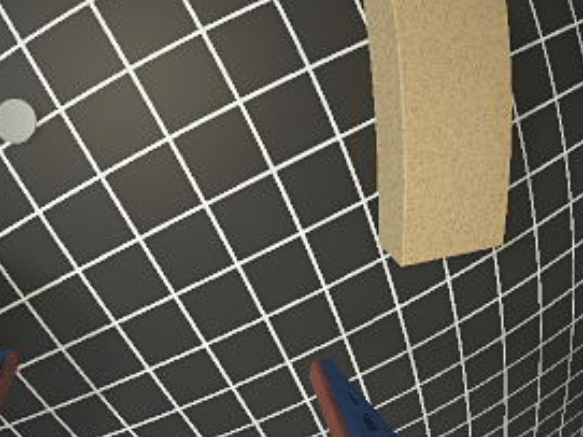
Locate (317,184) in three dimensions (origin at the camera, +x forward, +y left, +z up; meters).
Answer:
(0.214, -0.012, 0.016)

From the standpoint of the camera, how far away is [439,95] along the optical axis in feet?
0.60

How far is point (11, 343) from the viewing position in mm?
201

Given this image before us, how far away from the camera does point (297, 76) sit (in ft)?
0.64

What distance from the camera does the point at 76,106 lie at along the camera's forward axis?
17.4cm

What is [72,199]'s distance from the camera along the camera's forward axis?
0.610 feet

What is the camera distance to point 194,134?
0.19 metres

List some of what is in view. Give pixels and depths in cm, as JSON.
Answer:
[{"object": "coin", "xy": [16, 121], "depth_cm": 16.6}, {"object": "box", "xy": [439, 117], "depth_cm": 18.7}]

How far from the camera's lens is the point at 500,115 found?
0.19 meters

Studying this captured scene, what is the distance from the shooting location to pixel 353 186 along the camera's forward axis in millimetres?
219
